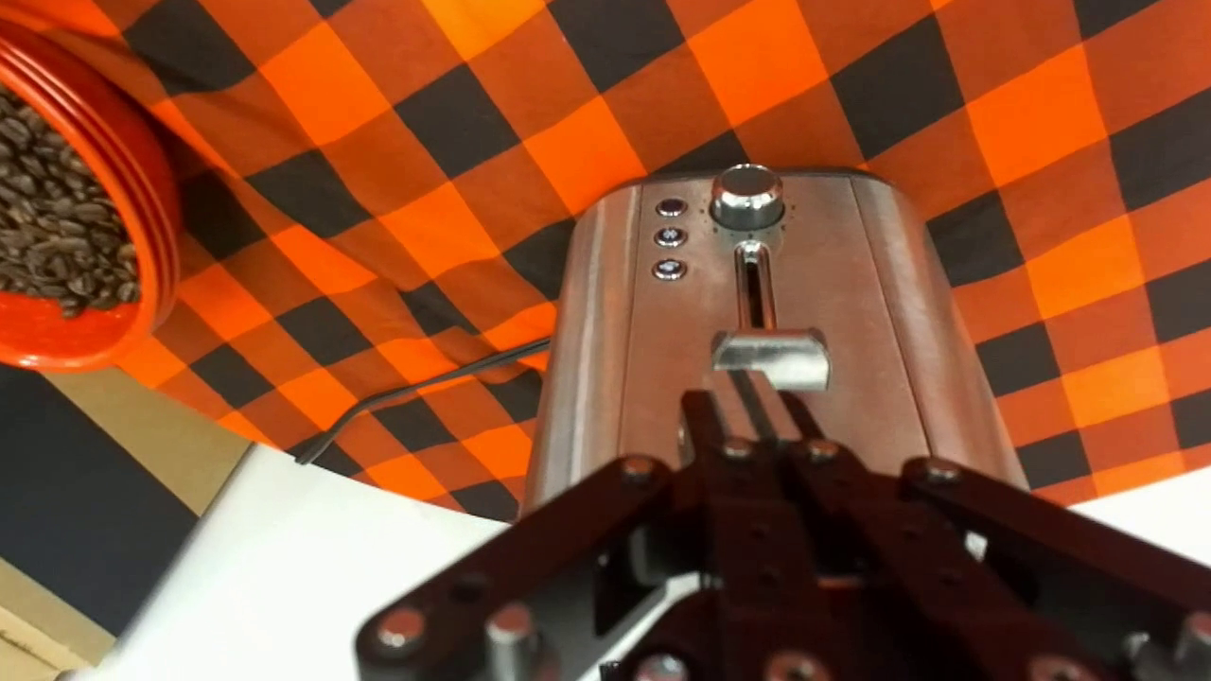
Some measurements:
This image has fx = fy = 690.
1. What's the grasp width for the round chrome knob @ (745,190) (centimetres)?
2.5 cm
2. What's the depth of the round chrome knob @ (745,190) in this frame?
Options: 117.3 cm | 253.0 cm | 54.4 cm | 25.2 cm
25.2 cm
